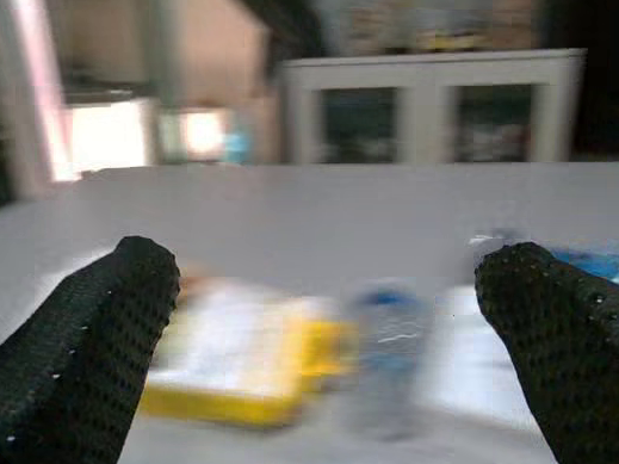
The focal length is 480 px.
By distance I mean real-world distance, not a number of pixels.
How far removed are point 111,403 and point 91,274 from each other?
0.021 m

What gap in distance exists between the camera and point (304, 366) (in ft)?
0.920

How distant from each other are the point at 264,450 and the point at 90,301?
0.199 metres

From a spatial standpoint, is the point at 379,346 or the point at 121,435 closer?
the point at 121,435

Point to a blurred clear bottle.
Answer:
[388, 346]

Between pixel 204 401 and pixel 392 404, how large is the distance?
9.8cm

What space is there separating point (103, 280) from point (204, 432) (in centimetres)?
20.4

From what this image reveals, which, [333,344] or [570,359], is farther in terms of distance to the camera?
[333,344]

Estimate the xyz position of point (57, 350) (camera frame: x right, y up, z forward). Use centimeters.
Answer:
(-3.2, -1.5, 6.2)

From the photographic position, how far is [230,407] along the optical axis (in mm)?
253

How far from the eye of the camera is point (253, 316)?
11.97 inches

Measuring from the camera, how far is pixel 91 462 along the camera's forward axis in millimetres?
67

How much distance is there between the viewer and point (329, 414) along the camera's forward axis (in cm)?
26.2

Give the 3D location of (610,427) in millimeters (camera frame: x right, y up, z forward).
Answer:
(41, -26, 67)

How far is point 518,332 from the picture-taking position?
0.091m

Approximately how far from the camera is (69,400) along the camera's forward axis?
61mm

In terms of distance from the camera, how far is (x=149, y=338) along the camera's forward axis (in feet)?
0.289

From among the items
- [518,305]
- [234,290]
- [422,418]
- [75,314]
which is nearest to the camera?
[75,314]

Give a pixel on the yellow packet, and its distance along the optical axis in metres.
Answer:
(237,351), 0.278 metres
